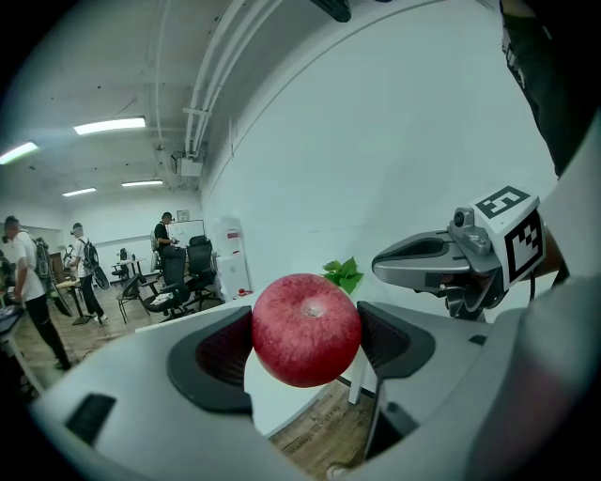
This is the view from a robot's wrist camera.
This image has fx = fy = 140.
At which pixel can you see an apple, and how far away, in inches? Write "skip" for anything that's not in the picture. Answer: (306,328), 2.2 in
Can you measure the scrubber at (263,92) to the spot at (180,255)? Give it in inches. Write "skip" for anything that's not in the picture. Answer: skip
